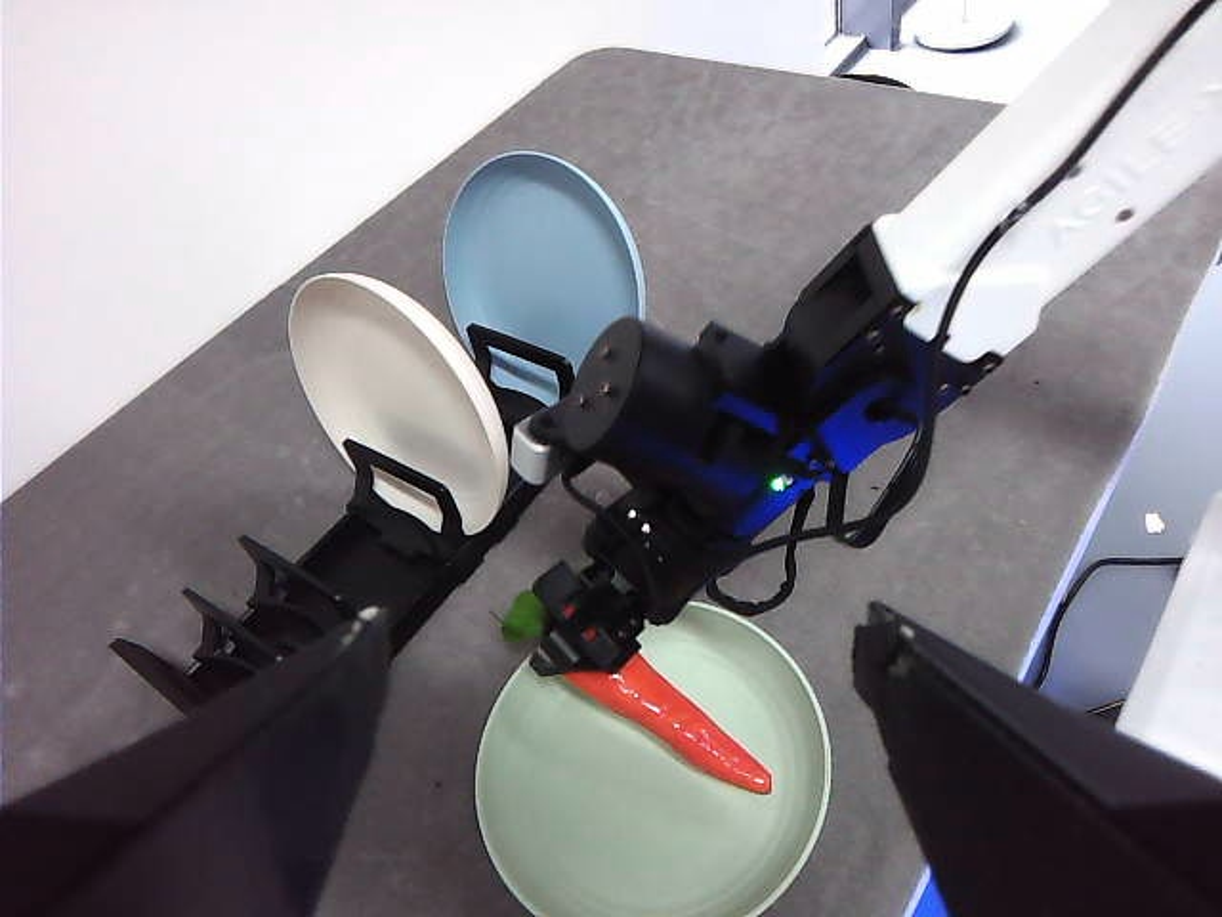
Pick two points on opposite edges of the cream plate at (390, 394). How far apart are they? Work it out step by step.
True size: about 19.7 cm
Edge pixels: (314, 277), (487, 524)
Size in pixels = sqrt((487 - 314)^2 + (524 - 277)^2) = 302 px
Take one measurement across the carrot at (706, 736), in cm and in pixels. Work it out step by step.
True size: about 10.6 cm
Edge pixels: (609, 672), (772, 779)
Size in pixels = sqrt((772 - 609)^2 + (779 - 672)^2) = 195 px
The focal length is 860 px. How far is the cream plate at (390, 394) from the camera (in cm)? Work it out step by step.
Distance from the camera = focal length * true size / size in pixels = 860 * 19.7 / 302 = 56.1 cm
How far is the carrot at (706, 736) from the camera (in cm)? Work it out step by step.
Distance from the camera = focal length * true size / size in pixels = 860 * 10.6 / 195 = 46.7 cm
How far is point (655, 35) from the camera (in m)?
1.246
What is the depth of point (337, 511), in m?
0.696
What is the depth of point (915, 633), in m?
0.118
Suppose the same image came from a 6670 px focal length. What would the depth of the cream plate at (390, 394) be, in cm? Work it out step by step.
Distance from the camera = focal length * true size / size in pixels = 6670 * 19.7 / 302 = 435.1 cm
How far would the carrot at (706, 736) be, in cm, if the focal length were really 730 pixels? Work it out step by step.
Distance from the camera = focal length * true size / size in pixels = 730 * 10.6 / 195 = 39.7 cm
